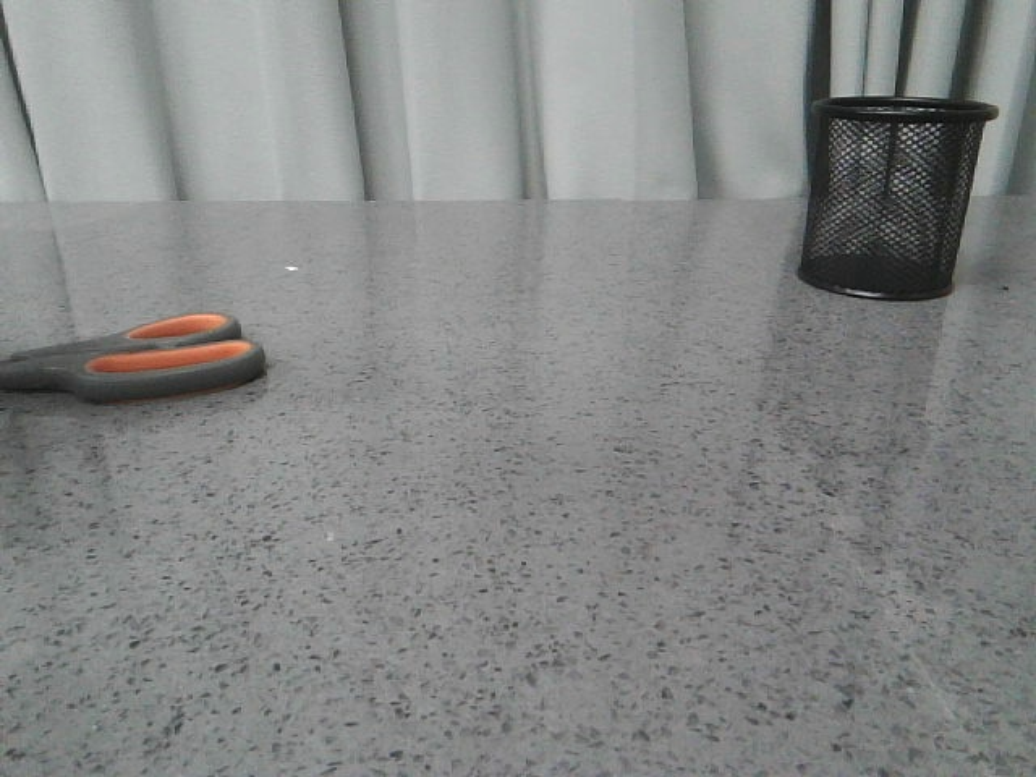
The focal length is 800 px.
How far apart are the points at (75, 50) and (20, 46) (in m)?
0.049
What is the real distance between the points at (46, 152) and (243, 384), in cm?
47.4
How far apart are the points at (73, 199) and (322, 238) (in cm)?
20.9
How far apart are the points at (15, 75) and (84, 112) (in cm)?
6.0
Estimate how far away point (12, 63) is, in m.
0.636
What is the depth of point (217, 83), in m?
0.681
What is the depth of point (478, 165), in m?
0.666
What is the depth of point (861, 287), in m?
0.429
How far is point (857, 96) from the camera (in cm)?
65.6
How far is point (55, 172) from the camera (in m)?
0.661
